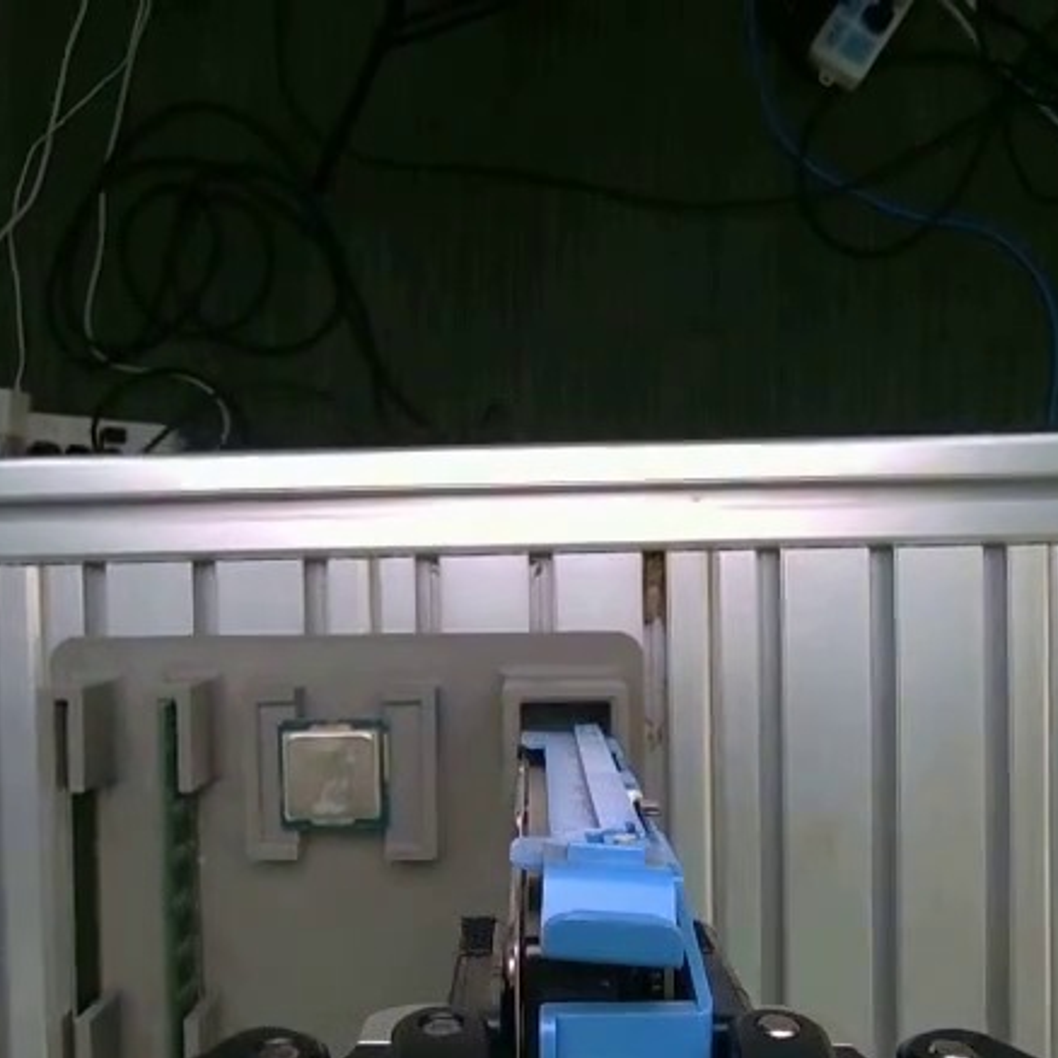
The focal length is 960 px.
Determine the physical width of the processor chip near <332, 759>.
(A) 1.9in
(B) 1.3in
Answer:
B
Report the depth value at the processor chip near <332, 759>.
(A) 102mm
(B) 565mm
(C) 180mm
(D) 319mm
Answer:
D
